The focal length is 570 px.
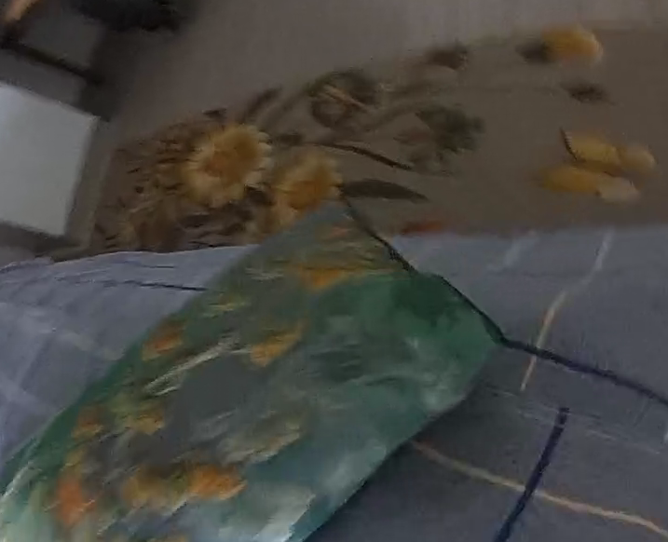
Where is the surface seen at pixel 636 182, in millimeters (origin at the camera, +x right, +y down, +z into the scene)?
(374, -128, 632)

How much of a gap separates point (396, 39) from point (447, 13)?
0.357 feet

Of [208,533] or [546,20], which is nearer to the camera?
[208,533]

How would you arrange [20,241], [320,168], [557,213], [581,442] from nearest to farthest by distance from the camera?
1. [581,442]
2. [557,213]
3. [320,168]
4. [20,241]

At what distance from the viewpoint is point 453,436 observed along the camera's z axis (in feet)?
0.466

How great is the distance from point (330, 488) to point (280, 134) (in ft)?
3.353

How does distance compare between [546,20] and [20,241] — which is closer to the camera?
[546,20]

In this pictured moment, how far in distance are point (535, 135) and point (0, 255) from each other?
5.740 ft

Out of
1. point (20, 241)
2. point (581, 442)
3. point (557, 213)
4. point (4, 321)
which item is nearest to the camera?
point (581, 442)

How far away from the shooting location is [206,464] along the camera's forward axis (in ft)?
0.490

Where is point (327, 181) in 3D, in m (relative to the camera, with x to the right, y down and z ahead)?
(-0.007, -0.153, 0.974)

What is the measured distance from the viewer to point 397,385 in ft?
0.437

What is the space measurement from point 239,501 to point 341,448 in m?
0.030

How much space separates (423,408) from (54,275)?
406 mm

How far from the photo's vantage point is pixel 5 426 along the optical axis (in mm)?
316

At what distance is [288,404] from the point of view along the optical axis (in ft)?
0.480

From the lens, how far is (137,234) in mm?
1342

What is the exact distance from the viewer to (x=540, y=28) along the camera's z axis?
779 millimetres

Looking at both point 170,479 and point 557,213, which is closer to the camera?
point 170,479

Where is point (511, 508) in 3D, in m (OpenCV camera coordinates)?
(0.043, 0.050, 0.120)

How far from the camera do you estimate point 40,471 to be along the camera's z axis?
21.7 cm

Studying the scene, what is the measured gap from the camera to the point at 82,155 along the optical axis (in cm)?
156.4

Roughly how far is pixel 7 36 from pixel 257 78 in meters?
0.942
